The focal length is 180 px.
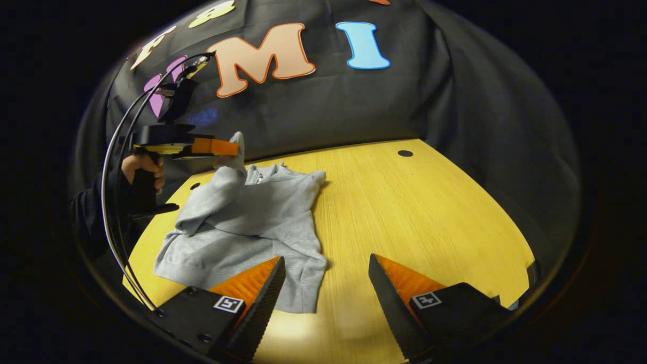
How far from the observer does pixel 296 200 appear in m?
0.368

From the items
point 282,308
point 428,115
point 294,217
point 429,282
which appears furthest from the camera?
point 428,115

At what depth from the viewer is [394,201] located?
36.9 cm

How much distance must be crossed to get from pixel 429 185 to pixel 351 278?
13.26 inches

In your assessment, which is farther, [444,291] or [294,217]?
[294,217]

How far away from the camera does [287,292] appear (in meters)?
0.202

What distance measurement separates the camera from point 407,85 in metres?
0.530

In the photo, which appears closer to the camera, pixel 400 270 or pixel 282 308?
pixel 400 270

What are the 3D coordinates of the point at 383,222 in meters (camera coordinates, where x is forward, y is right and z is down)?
(0.320, 0.121, 0.092)

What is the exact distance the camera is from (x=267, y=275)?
4.22 inches

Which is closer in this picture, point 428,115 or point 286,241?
point 286,241

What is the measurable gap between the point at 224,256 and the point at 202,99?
63.6cm

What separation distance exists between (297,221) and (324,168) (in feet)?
0.915

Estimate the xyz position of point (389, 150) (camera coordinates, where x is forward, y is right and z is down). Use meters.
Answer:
(0.609, 0.251, -0.138)

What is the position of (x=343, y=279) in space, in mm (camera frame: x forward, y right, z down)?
(227, 32, 172)

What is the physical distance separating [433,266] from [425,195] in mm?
214

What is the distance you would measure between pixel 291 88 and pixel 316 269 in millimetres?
619

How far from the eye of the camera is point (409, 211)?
0.333 metres

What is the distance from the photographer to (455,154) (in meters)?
0.687

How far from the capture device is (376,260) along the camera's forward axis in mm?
129

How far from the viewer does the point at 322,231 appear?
0.326m

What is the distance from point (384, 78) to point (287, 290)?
0.768 m

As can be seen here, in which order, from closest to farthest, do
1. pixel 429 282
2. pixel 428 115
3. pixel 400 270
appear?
pixel 429 282 < pixel 400 270 < pixel 428 115
